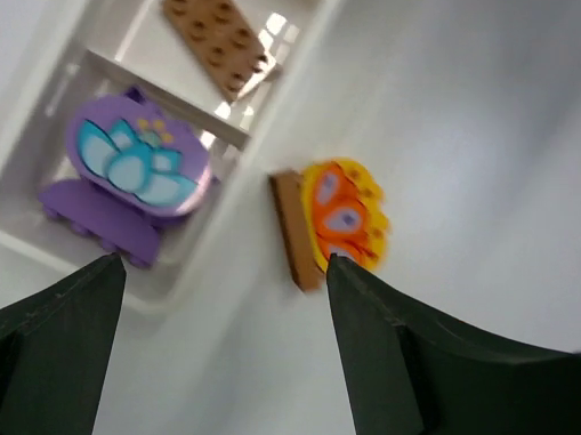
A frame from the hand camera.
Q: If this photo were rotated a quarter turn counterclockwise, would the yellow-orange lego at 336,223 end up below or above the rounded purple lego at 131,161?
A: above
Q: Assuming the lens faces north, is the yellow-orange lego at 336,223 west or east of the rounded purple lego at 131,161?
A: east
